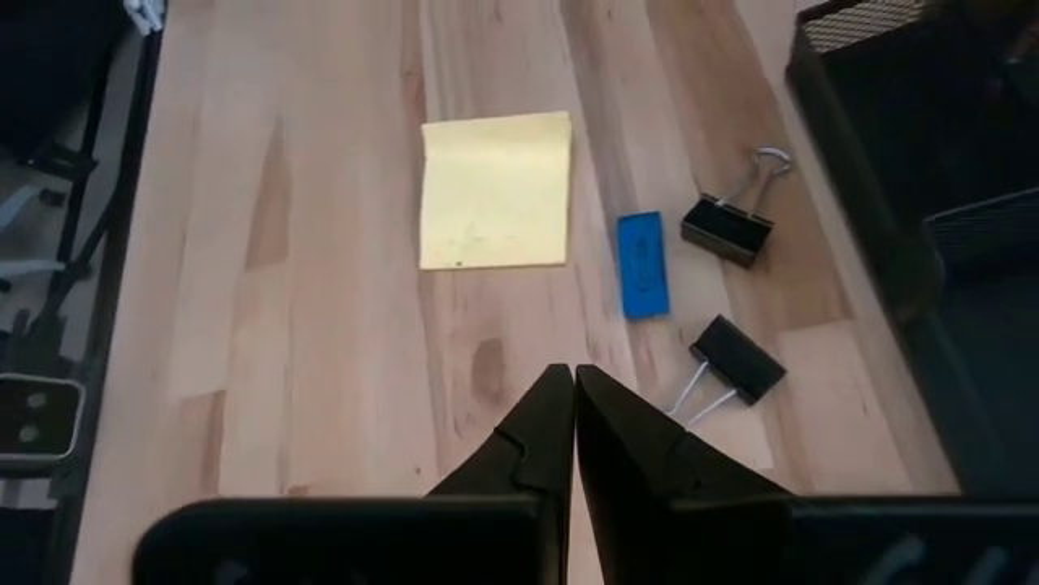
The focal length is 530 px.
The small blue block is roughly 1.9cm across.
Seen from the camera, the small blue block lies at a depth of 23.4cm.
